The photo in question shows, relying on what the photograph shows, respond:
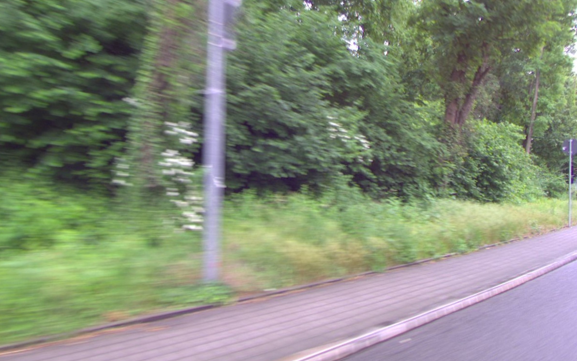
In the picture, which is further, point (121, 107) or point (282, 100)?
point (282, 100)

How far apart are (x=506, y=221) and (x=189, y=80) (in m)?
8.85

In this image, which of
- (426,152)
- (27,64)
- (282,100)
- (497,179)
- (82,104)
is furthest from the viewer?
(497,179)

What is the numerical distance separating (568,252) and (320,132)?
6009mm

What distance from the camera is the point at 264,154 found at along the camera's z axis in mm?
10871

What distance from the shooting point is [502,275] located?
815 cm

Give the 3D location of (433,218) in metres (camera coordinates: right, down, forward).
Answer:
(3.73, 0.95, 12.84)

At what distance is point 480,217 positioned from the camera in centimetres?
1350

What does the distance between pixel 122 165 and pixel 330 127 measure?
5.47m

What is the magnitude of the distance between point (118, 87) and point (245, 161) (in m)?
3.28

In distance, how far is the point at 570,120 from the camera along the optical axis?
128 feet

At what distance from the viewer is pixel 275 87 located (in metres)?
12.3

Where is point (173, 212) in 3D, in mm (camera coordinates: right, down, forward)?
(-1785, 481, 7323)

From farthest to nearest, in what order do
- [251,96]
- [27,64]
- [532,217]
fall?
[532,217] → [251,96] → [27,64]

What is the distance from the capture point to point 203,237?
698 centimetres

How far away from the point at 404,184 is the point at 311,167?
698 centimetres

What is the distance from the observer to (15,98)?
7653 mm

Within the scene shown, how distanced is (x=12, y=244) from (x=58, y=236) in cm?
131

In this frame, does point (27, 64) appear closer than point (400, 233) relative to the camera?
Yes

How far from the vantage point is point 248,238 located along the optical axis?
7.56 metres

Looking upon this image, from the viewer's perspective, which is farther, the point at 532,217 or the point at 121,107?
the point at 532,217

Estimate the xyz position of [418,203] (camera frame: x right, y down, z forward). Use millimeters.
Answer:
(3789, 645, 14584)

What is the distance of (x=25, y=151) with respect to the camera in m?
8.67
